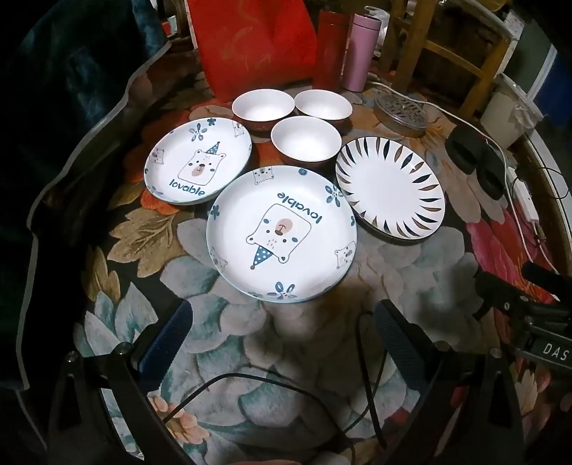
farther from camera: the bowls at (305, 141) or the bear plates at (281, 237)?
the bowls
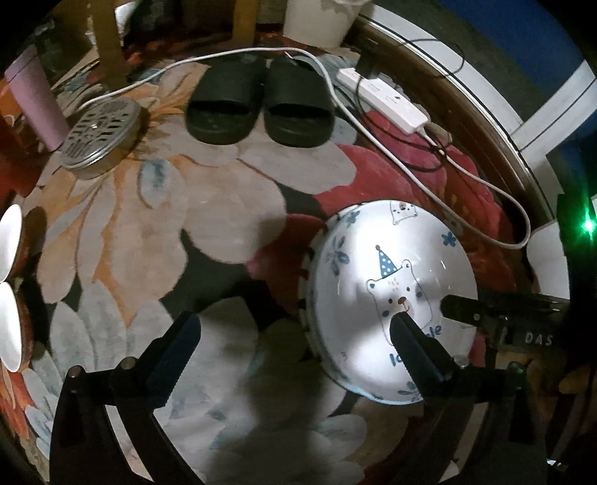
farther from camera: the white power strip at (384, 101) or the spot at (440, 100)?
the spot at (440, 100)
